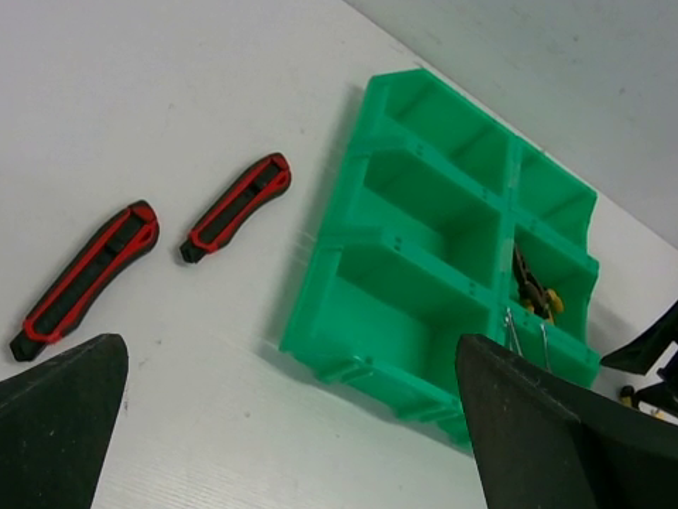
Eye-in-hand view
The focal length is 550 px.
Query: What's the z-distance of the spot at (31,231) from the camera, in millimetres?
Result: 406 mm.
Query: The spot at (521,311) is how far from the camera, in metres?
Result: 0.542 m.
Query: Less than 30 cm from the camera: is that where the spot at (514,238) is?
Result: No.
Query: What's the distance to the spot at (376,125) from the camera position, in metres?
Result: 0.595 m.
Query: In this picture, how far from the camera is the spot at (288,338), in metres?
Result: 0.449 m.
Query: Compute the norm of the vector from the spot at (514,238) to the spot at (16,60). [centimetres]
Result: 51.2 cm.
